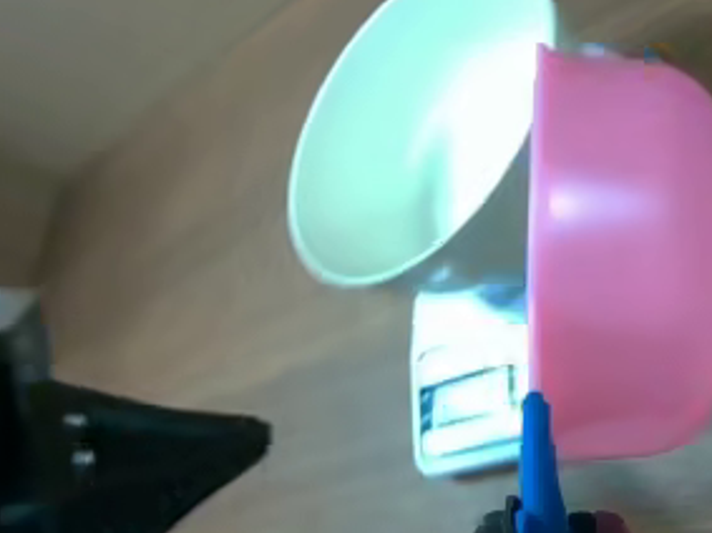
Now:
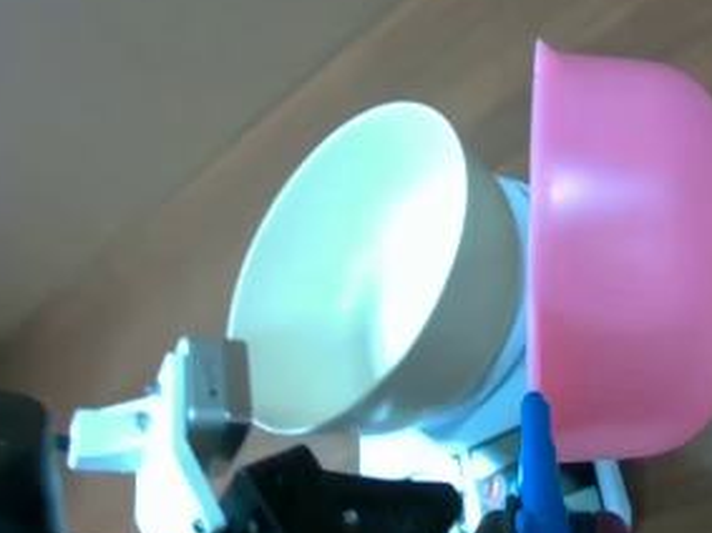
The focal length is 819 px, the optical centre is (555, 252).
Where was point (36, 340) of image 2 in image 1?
[99, 179]
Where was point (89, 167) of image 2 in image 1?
[155, 7]
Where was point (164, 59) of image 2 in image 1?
out of view
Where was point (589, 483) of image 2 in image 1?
hidden
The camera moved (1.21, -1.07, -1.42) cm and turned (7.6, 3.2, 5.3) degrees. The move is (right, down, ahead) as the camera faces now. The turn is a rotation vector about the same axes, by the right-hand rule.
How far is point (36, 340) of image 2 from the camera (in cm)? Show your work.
In image 1: (99, 179)
Lens distortion: small
With the camera's turn undone = (99, 179) rotated by (-7.6, -3.2, -5.3) degrees = (37, 333)
Disparity in y = 333 - 340 = -7 px, too small to triangulate
Estimated depth ≈ 89.4 cm
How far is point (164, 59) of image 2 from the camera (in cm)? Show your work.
In image 1: out of view, so can't triangulate
Estimated depth ≈ 68.6 cm
